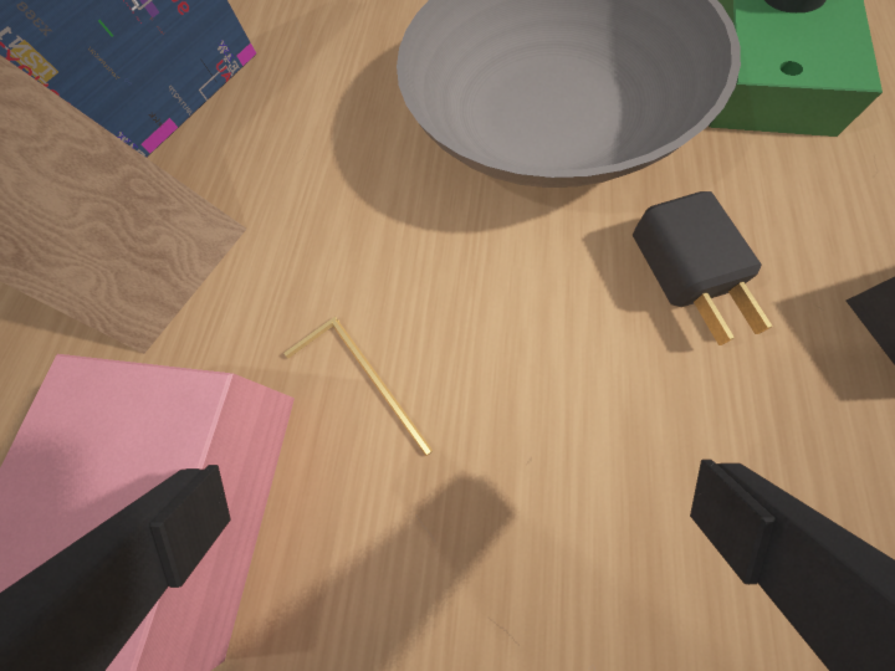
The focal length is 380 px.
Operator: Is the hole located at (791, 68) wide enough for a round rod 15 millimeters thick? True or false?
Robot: False.
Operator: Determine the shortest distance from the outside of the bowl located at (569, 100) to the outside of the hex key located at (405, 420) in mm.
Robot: 75 millimeters.
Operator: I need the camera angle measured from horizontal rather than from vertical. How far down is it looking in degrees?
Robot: 69 degrees.
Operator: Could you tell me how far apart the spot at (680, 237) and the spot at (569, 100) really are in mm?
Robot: 90 millimeters.
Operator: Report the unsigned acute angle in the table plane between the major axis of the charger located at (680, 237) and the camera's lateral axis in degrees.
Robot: 74 degrees.
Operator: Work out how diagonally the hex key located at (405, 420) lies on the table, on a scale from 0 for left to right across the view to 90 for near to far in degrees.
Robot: 52 degrees.
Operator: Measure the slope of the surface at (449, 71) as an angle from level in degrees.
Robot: 39 degrees.
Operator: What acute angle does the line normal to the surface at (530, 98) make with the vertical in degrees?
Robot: 0 degrees.
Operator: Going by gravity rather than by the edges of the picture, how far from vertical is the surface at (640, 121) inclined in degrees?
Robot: 66 degrees.
